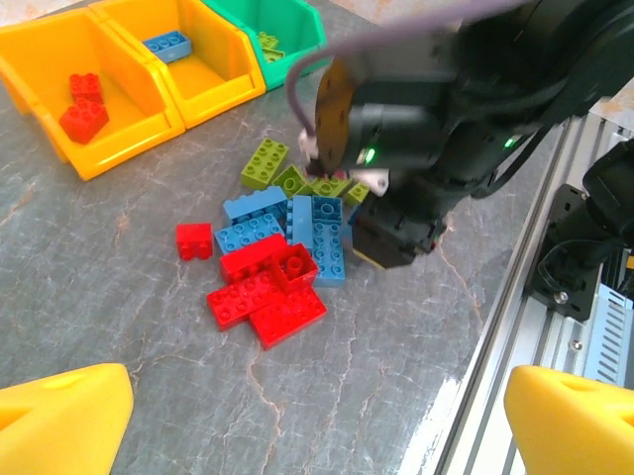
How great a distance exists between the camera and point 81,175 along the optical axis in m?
0.38

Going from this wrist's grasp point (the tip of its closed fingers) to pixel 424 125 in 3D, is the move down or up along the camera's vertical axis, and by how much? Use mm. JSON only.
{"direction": "up", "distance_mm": 94}

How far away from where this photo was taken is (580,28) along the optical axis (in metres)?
0.16

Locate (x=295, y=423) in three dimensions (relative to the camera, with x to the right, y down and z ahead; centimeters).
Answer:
(-1.4, 15.2, 31.9)

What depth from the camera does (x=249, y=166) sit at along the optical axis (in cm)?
42.8

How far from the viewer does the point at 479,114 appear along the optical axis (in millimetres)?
201

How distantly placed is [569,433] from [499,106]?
16.2 centimetres

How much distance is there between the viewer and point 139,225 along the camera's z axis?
1.287 feet

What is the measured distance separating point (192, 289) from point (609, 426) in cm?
34.2

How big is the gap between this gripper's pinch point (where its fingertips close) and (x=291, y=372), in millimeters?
261

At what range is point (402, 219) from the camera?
29.8cm

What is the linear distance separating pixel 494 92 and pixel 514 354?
0.29 m

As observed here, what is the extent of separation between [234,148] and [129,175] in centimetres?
12.2

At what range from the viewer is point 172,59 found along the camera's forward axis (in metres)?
0.52

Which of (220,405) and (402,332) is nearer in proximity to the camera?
(220,405)

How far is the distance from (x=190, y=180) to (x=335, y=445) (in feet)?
1.00

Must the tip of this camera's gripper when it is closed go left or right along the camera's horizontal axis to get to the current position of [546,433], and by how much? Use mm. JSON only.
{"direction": "right", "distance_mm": 47}

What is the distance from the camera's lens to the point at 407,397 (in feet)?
1.14

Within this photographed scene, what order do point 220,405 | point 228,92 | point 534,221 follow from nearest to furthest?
point 220,405 → point 228,92 → point 534,221

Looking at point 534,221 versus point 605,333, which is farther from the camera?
point 534,221

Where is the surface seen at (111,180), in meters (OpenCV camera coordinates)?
(-0.215, -0.062, 0.415)

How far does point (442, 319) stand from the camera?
0.39 m

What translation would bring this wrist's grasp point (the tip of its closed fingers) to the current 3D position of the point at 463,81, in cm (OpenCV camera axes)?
(7.1, -11.0, 9.2)

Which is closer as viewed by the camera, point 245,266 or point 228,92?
point 245,266

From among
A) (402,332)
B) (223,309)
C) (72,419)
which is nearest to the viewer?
(72,419)

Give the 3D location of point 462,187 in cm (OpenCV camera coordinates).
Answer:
(10.0, -3.4, 25.8)
